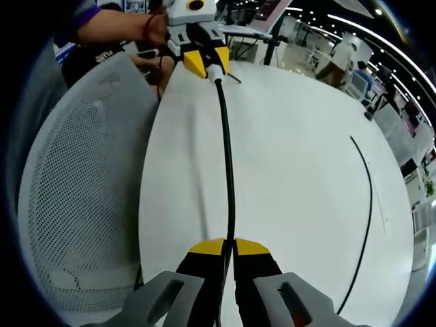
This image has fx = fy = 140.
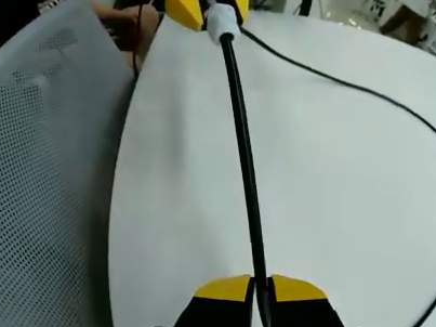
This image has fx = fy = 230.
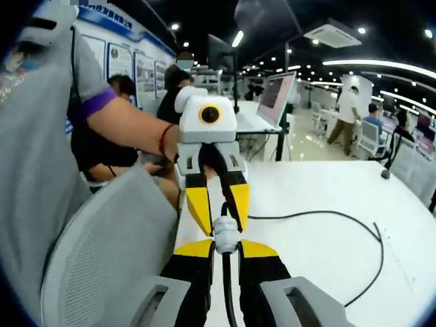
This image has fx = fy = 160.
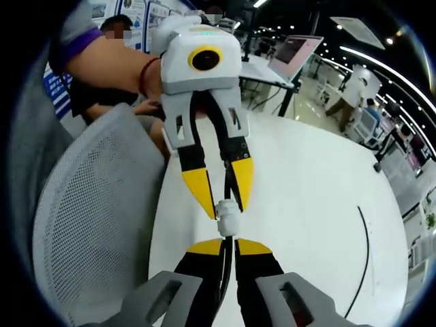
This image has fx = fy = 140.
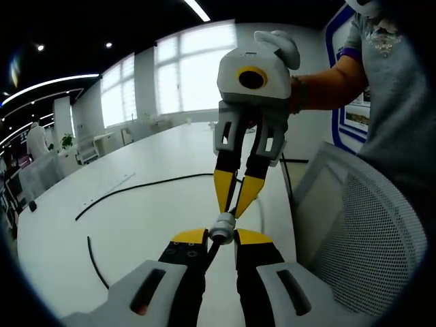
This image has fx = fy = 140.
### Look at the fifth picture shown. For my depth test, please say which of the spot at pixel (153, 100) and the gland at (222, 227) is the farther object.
The spot at pixel (153, 100)

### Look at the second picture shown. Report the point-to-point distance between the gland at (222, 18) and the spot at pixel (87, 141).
19 cm

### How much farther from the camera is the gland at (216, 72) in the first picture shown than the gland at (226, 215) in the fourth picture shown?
3 cm

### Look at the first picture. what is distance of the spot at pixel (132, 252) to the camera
16 cm

